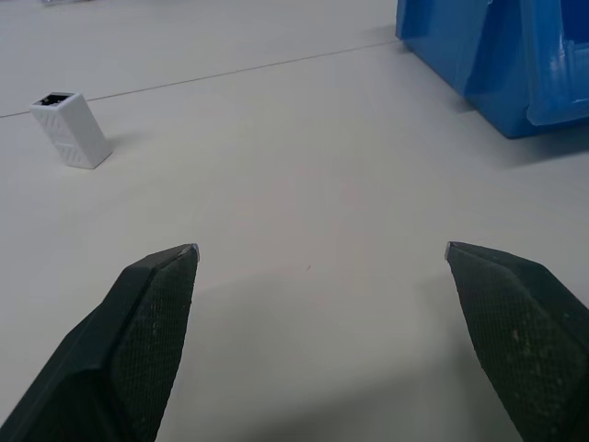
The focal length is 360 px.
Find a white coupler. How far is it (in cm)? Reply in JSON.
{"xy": [69, 131], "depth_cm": 18.0}
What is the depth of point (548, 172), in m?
0.156
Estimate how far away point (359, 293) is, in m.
0.121
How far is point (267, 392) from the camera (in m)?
0.101
